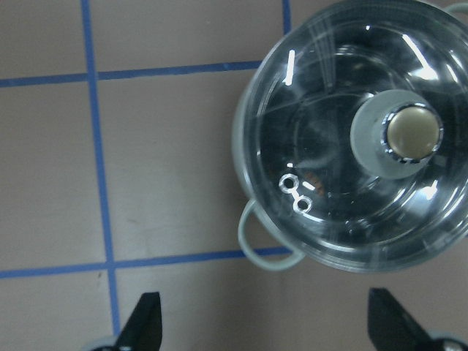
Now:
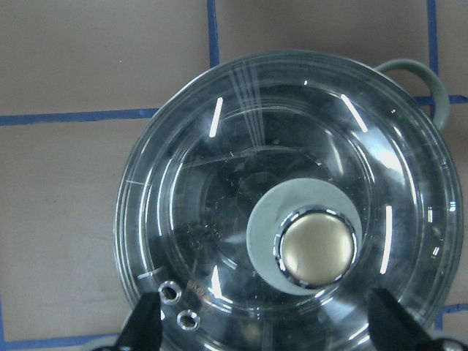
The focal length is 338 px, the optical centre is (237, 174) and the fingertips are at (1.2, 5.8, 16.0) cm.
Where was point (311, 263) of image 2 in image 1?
[412, 142]
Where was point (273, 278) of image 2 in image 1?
[372, 164]
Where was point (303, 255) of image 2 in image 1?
[405, 138]
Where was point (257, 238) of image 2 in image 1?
[360, 134]
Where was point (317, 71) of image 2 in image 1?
[387, 13]
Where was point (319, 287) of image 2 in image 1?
[419, 160]
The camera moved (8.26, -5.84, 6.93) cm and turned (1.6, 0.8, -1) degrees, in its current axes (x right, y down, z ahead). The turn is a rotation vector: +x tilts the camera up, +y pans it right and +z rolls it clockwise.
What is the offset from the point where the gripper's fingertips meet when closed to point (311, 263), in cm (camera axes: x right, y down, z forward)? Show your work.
In image 1: (412, 142)
Lens distortion: small
Corrected for the turn = (412, 142) rotated by (-1.6, -0.8, 1) degrees = (406, 155)
Shift in y = 155 - 263 = -108 px
Pixels from centre = 155 - 174 = -19 px
Depth = (focal length × move down - pixels from centre × move ahead) / shift = (338 × (-5.84) - (-19) × 6.93) / (-108) = (-1973.92 - (-131.67)) / (-108) = -1842.25 / (-108) = 17.1 cm
Right of the camera = (x - centre x) × depth / focal length = (311 - 237) × 17.1 / 338 = 3.7 cm
Down from the camera = (y - centre y) × depth / focal length = (263 - 174) × 17.1 / 338 = 4.5 cm
Offset = (right, down, depth) - fingertips = (3.7, 4.5, 17.1) - (1.2, 5.8, 16.0) = (2.5, -1.3, 1.1) cm
Between the fingers? maybe
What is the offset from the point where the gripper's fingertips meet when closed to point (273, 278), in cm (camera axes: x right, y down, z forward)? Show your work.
In image 1: (372, 164)
Lens distortion: small
Corrected for the turn = (372, 164) rotated by (-1.6, -0.8, 1) degrees = (367, 176)
Shift in y = 176 - 278 = -102 px
Pixels from centre = 176 - 174 = 2 px
Depth = (focal length × move down - pixels from centre × move ahead) / shift = (338 × (-5.84) - 2 × 6.93) / (-102) = (-1973.92 - 13.86) / (-102) = -1987.78 / (-102) = 19.5 cm
Right of the camera = (x - centre x) × depth / focal length = (273 - 237) × 19.5 / 338 = 2.1 cm
Down from the camera = (y - centre y) × depth / focal length = (278 - 174) × 19.5 / 338 = 6.0 cm
Offset = (right, down, depth) - fingertips = (2.1, 6.0, 19.5) - (1.2, 5.8, 16.0) = (0.9, 0.2, 3.5) cm
Between the fingers? no
